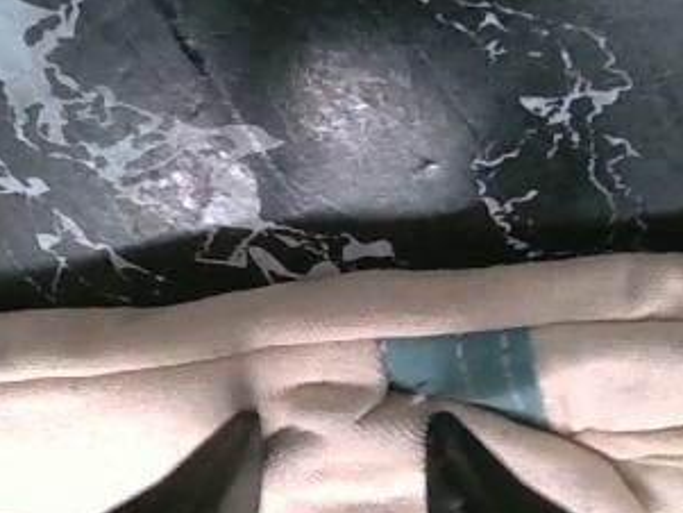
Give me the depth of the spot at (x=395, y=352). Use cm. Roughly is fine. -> 13 cm or so.
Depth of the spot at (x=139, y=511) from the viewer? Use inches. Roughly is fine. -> About 4 in.
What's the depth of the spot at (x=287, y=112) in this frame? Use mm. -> I'd estimate 118 mm.
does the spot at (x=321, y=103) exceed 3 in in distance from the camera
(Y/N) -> Y
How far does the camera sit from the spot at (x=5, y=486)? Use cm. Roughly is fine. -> 16 cm from the camera.
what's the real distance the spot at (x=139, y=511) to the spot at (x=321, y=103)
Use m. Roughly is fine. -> Looks like 0.06 m.
